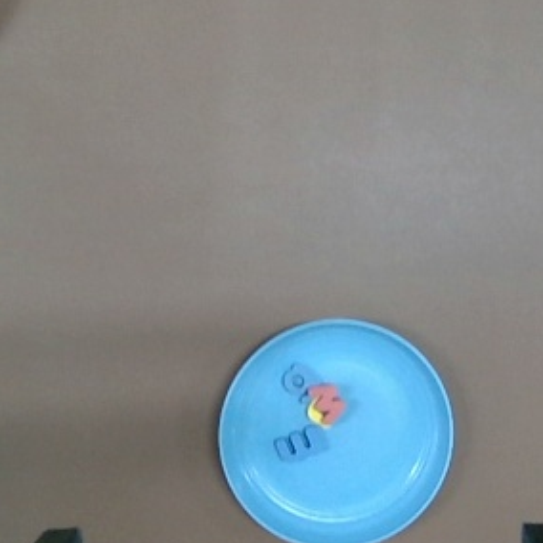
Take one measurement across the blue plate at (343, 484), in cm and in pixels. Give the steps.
Real size ~ 19.6 cm
Edge pixels: (220, 434), (452, 434)
Apparent size = 452 - 220 = 232 px
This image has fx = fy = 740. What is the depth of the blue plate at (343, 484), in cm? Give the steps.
Distance = focal length * real size / apparent size = 740 * 19.6 / 232 = 62.5 cm
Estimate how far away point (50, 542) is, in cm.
13.8
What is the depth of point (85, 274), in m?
0.63
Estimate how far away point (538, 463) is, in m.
0.66
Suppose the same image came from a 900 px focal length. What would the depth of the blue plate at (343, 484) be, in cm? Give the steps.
Distance = focal length * real size / apparent size = 900 * 19.6 / 232 = 76.0 cm
